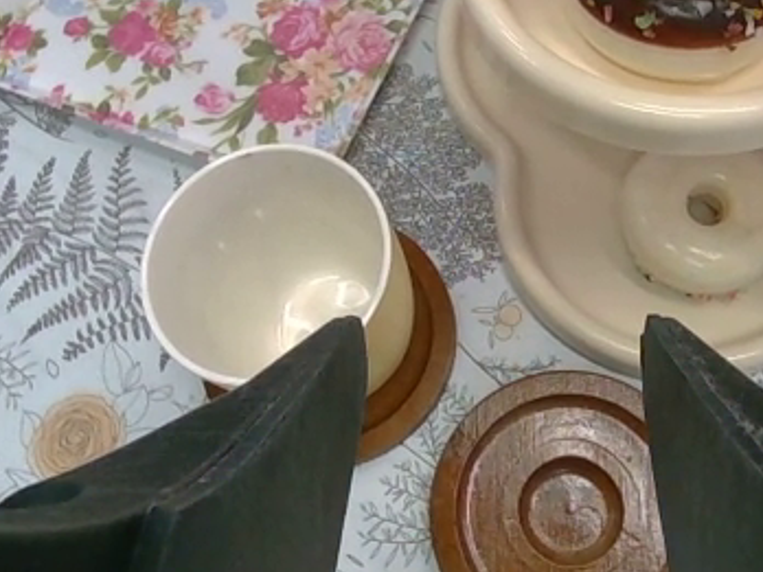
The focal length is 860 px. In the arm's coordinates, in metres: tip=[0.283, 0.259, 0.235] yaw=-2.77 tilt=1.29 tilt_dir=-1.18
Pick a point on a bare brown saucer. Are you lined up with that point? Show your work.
Bare brown saucer: pixel (544, 513)
Going straight down, the gripper lands at: (540, 487)
Gap right in the picture ~ 0.001 m
Gap up in the picture ~ -0.010 m
Picture right, in the arm's axes = (cos(yaw), sin(yaw)) = (cos(-2.77), sin(-2.77)) = (-0.932, -0.363)
Picture up, in the arm's axes = (-sin(yaw), cos(yaw)) = (0.363, -0.932)
Move = gap right * picture right + gap up * picture up = 0.001 * (-0.932, -0.363) + (-0.010) * (0.363, -0.932) = (-0.005, 0.009) m
Target = tip + move = (0.283, 0.259) + (-0.005, 0.009) = (0.278, 0.268) m
Length of the move = sqrt((-0.005)**2 + 0.009**2) = 0.010 m
Lined up (within 0.02 m)? 0.010 < 0.02, so yes
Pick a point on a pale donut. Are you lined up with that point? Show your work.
Pale donut: pixel (687, 255)
Going straight down, the gripper lands at: (540, 487)
Gap right in the picture ~ 0.061 m
Gap up in the picture ~ 0.087 m
Picture right, in the arm's axes = (cos(yaw), sin(yaw)) = (cos(-2.77), sin(-2.77)) = (-0.932, -0.363)
Picture up, in the arm's axes = (-sin(yaw), cos(yaw)) = (0.363, -0.932)
Move = gap right * picture right + gap up * picture up = 0.061 * (-0.932, -0.363) + 0.087 * (0.363, -0.932) = (-0.025, -0.103) m
Target = tip + move = (0.283, 0.259) + (-0.025, -0.103) = (0.258, 0.156) m
Length of the move = sqrt((-0.025)**2 + (-0.103)**2) = 0.106 m
Lined up (within 0.02 m)? 0.106 >= 0.02, so no
